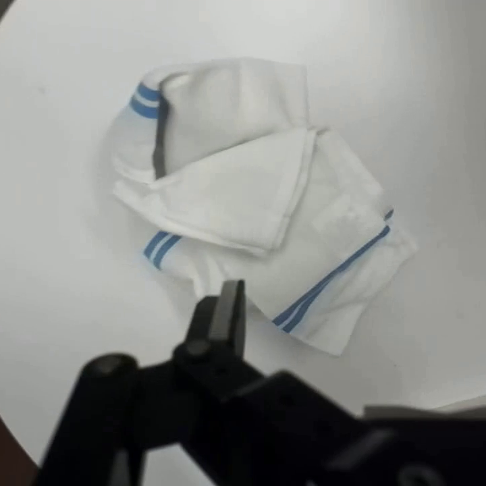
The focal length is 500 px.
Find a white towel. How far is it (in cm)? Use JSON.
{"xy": [266, 191], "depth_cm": 40.7}
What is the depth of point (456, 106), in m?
0.47
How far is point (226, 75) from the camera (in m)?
0.41
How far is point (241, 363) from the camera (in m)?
0.11
